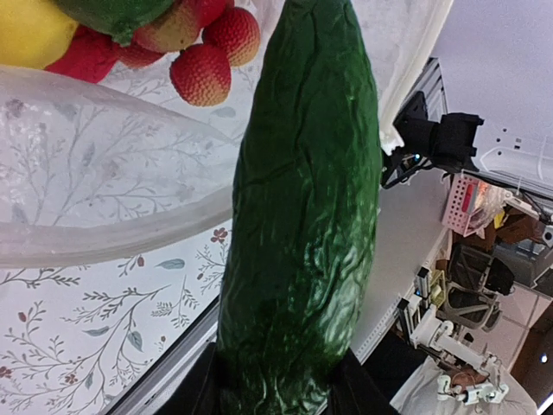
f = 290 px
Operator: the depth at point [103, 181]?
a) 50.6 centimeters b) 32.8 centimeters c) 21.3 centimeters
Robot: c) 21.3 centimeters
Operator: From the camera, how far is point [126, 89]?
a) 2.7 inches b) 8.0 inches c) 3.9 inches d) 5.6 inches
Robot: b) 8.0 inches
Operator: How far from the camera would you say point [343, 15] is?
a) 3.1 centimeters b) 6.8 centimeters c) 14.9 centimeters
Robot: b) 6.8 centimeters
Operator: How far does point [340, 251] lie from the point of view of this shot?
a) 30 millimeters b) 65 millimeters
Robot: b) 65 millimeters
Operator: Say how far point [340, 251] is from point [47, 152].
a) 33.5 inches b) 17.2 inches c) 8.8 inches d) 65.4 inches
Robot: c) 8.8 inches
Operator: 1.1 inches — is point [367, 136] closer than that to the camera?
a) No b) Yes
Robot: a) No
